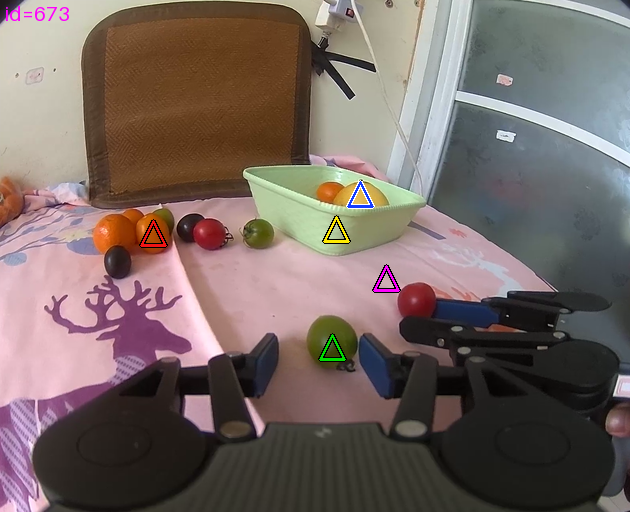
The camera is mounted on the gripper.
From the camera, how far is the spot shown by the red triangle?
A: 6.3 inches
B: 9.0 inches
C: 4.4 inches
B

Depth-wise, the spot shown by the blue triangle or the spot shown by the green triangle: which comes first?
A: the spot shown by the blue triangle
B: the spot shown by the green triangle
B

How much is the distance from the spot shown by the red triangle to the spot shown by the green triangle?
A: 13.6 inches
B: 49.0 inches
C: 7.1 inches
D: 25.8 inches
C

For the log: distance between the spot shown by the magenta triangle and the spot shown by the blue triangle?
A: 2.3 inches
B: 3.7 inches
B

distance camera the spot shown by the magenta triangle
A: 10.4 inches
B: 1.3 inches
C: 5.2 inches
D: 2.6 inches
A

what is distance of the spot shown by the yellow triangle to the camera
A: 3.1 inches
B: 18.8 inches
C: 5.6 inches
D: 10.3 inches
D

